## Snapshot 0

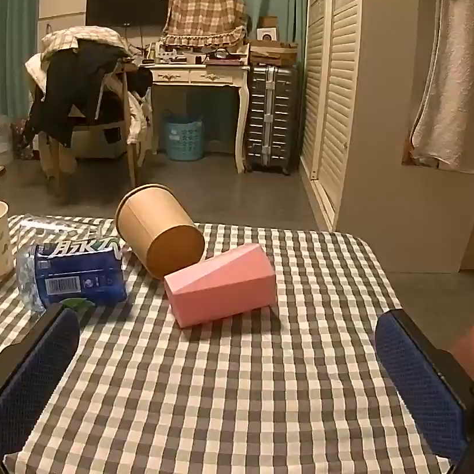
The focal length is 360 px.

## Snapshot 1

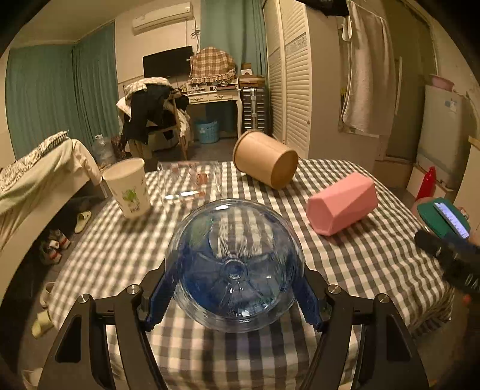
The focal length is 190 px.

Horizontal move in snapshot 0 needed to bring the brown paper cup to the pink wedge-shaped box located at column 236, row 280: right.
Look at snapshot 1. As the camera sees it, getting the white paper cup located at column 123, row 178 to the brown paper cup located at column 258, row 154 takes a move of 191mm to the right, 42mm up and 63mm forward.
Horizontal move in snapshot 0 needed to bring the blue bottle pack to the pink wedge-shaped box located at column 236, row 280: right.
